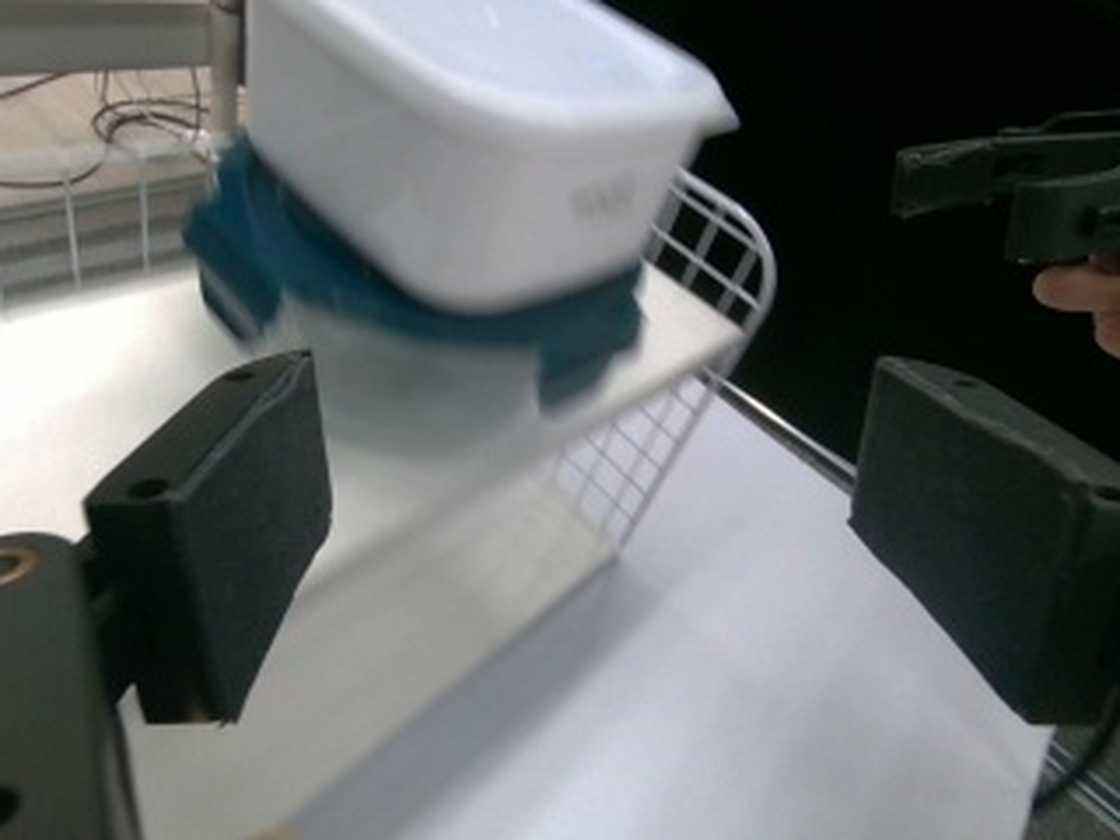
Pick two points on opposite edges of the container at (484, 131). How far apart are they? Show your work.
Physical size ≈ 13.1 cm
Edge pixels: (264, 155), (691, 155)
Size in the image = 691 − 264 = 427 px
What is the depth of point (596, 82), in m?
0.208
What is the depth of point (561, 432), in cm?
30.0
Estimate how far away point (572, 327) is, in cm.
23.3
